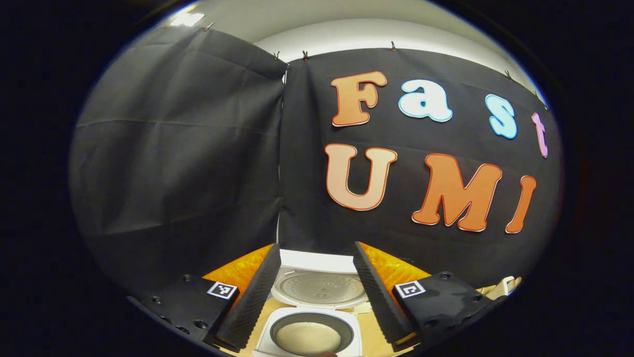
In the actual world, the spot at pixel [303, 279] is how far from the spot at pixel [191, 138]?
Approximately 0.624 meters.
Is the spot at pixel [303, 279] farther from the camera than the spot at pixel [191, 138]? Answer yes or no.
No
how far away is the spot at pixel [438, 265] from the camera in this shot
It's roughly 0.463 meters from the lens.
Estimate how far from the lens the spot at pixel [438, 231] is.
Its depth is about 0.484 meters.
Tell me the distance between the camera and the spot at pixel [387, 203].
Roughly 0.615 meters from the viewpoint.
